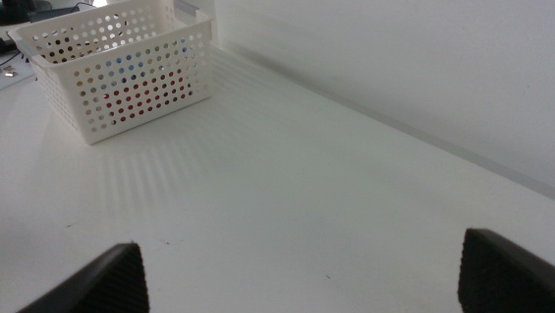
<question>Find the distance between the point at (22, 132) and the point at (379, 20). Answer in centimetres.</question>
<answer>roughly 60.6 centimetres</answer>
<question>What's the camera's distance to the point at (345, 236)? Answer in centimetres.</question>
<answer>roughly 55.1 centimetres</answer>
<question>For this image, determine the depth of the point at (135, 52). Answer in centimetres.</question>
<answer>roughly 66.8 centimetres</answer>
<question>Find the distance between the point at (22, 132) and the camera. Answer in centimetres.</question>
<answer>roughly 73.1 centimetres</answer>
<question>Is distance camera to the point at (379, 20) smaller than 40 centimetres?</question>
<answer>no</answer>
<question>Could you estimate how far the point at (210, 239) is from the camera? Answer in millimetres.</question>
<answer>roughly 548 millimetres</answer>
